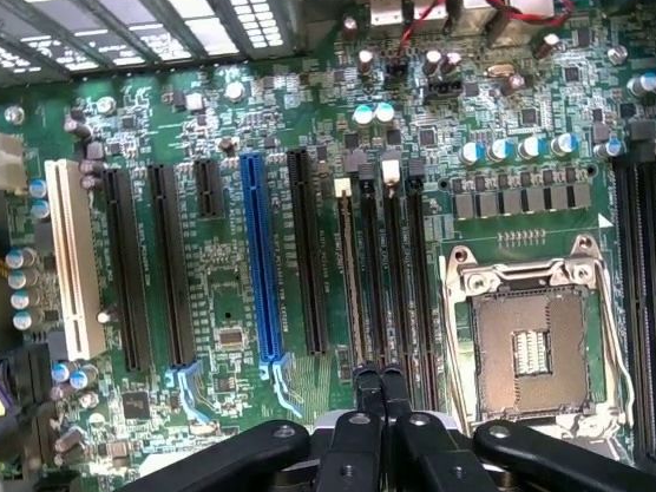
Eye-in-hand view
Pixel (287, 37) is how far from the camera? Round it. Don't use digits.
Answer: Nineteen centimetres
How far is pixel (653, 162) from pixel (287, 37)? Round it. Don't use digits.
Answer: Seventeen centimetres
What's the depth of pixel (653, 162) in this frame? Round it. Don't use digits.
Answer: Twenty centimetres
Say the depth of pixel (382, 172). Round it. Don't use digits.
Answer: Nineteen centimetres
